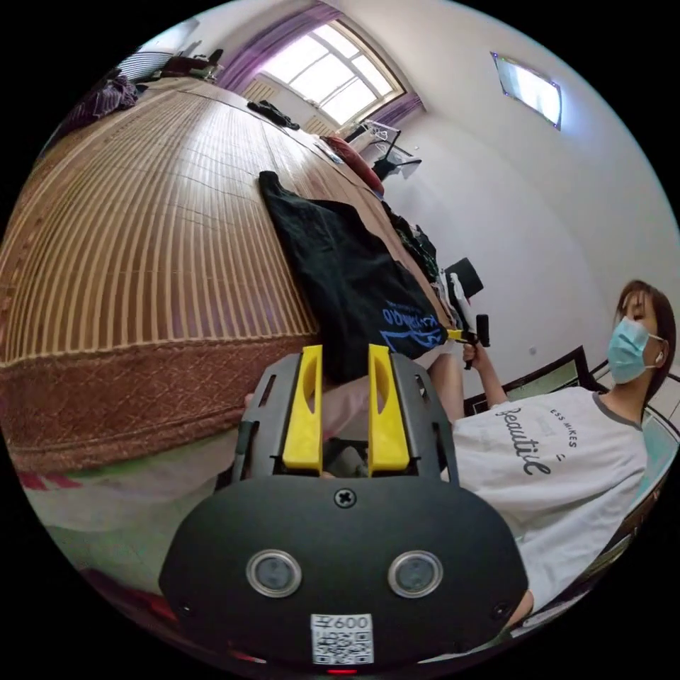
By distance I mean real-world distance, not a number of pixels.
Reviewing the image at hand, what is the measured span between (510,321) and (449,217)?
7.540ft

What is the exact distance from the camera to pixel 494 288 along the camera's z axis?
299.3 cm

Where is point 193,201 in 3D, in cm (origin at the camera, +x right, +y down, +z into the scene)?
(-20.3, -19.5, 17.7)

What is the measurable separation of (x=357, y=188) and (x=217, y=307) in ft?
4.85

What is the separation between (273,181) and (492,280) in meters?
4.00

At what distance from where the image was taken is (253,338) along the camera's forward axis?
0.18 meters

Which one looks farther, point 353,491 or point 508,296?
point 508,296

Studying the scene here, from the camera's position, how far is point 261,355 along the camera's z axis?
18.6 centimetres

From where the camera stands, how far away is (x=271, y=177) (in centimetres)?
32.7

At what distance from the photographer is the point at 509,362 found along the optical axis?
3.07 meters

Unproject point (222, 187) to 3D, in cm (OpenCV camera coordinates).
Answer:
(-20.2, -26.4, 23.0)

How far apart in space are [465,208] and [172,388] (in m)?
4.60

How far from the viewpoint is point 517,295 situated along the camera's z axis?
9.049 feet

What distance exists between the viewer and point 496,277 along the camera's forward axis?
9.573ft

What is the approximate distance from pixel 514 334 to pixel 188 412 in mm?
4334

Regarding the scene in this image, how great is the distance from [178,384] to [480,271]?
4.21m

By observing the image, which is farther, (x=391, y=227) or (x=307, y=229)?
(x=391, y=227)

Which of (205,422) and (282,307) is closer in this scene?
(205,422)

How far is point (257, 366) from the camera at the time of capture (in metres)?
0.18

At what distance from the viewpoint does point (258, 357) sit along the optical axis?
0.598 feet

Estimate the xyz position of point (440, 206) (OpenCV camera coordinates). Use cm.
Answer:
(191.3, -282.1, 316.5)

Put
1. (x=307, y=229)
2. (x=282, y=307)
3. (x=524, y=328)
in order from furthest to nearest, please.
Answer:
(x=524, y=328)
(x=307, y=229)
(x=282, y=307)

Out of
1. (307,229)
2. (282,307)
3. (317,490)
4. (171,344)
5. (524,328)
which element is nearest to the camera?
(317,490)
